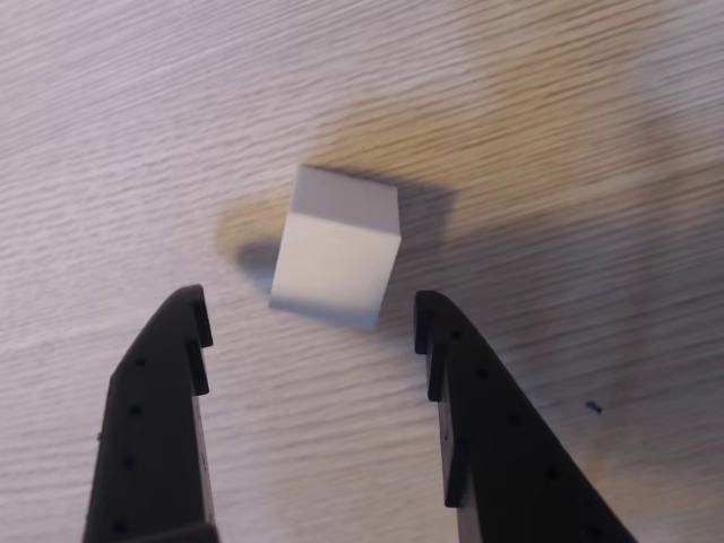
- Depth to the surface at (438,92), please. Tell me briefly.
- Somewhere near 13.4 cm.
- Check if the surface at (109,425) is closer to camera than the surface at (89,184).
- yes
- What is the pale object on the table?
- It is a plain white block.
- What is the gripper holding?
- Nothing.
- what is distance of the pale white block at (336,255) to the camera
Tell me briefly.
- Approximately 11.2 cm.
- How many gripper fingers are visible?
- There are two gripper fingers visible.
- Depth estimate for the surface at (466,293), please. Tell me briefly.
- About 15.0 cm.
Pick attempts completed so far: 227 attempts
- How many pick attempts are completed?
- 227 attempts have been completed.
